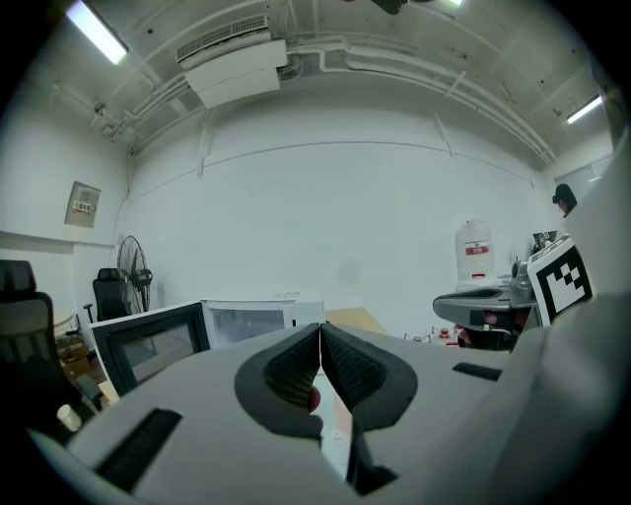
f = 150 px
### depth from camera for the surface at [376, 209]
approximately 1104 millimetres

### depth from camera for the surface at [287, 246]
approximately 1105 millimetres

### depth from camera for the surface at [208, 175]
approximately 1175 millimetres

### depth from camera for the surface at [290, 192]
approximately 1135 millimetres

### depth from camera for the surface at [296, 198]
approximately 1130 millimetres

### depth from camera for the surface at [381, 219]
approximately 1098 millimetres

